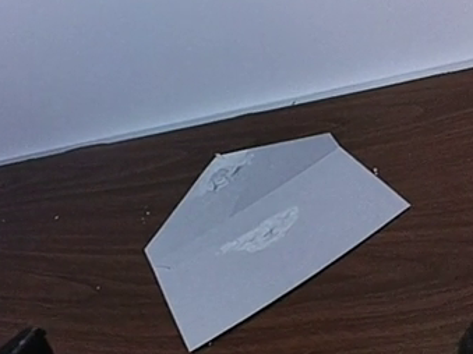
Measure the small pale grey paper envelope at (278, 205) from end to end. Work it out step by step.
Physical span ≈ 21.7 cm
Edge pixels: (161, 285), (352, 157)
Span in the image = √((352 - 161)² + (285 - 157)²) = 230 px
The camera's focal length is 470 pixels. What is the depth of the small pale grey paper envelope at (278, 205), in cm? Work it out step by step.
Depth = focal length · physical span / span in the image = 470 · 21.7 / 230 = 44.3 cm
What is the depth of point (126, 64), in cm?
59.8
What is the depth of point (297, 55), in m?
0.550
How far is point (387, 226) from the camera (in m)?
0.374
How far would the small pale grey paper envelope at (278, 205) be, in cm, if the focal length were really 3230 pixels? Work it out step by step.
Depth = focal length · physical span / span in the image = 3230 · 21.7 / 230 = 304.7 cm
